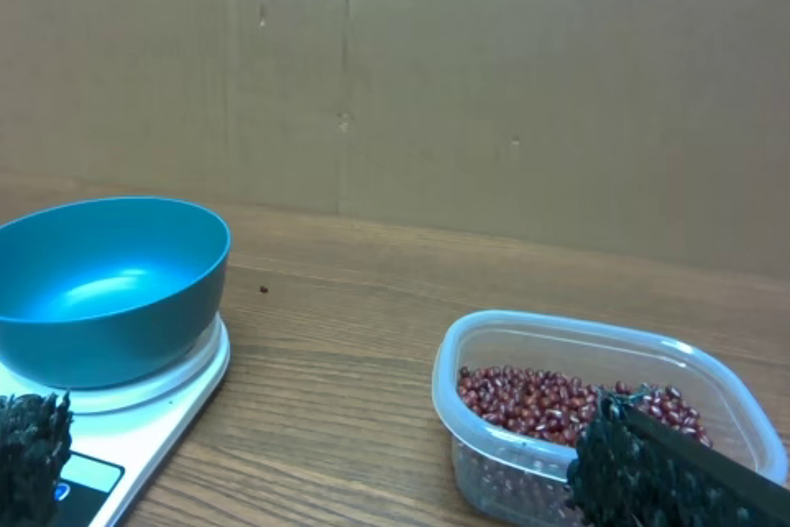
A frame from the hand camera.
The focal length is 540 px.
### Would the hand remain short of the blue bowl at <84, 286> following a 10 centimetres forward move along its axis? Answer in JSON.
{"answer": true}

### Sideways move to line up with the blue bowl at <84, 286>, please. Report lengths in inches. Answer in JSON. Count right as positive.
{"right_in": -7.3}

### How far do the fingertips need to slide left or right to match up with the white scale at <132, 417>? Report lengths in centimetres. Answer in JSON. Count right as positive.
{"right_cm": -11.8}

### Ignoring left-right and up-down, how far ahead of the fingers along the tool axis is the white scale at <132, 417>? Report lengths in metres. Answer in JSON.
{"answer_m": 0.165}

